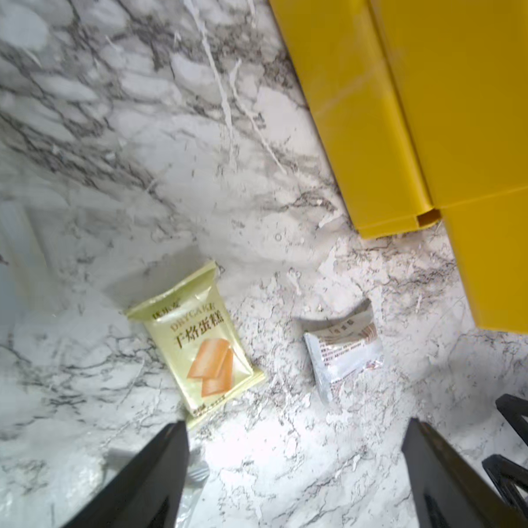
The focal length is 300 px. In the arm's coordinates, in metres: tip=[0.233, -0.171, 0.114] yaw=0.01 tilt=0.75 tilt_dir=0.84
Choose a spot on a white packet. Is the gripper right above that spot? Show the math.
White packet: at (343, 353)
Spot straight below the gripper: (210, 370)
Gap right in the image ≈ 0.092 m
Gap up in the image ≈ 0.001 m
Image right, in the arm's axes = (cos(yaw), sin(yaw)) = (cos(0.01), sin(0.01)) = (1.000, 0.010)
Image up, in the arm's axes = (-sin(yaw), cos(yaw)) = (-0.010, 1.000)
Move = gap right × image right + gap up × image up = 0.092 × (1.000, 0.010) + 0.001 × (-0.010, 1.000) = (0.092, 0.002) m
New position = tip + move = (0.233, -0.171) + (0.092, 0.002) = (0.325, -0.169) m
Distance to move = √(0.092² + 0.002²) = 0.092 m
Lined up (within 0.02 m)? 0.092 ≥ 0.02, so no
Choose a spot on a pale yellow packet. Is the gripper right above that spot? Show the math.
Pale yellow packet: at (202, 353)
Spot straight below the gripper: (210, 370)
Gap right in the image ≈ -0.004 m
Gap up in the image ≈ 0.010 m
Image right, in the arm's axes = (cos(yaw), sin(yaw)) = (cos(0.01), sin(0.01)) = (1.000, 0.010)
Image up, in the arm's axes = (-sin(yaw), cos(yaw)) = (-0.010, 1.000)
Move = gap right × image right + gap up × image up = -0.004 × (1.000, 0.010) + 0.010 × (-0.010, 1.000) = (-0.004, 0.010) m
New position = tip + move = (0.233, -0.171) + (-0.004, 0.010) = (0.229, -0.161) m
Distance to move = √((-0.004)² + 0.010²) = 0.011 m
Lined up (within 0.02 m)? 0.011 < 0.02, so yes
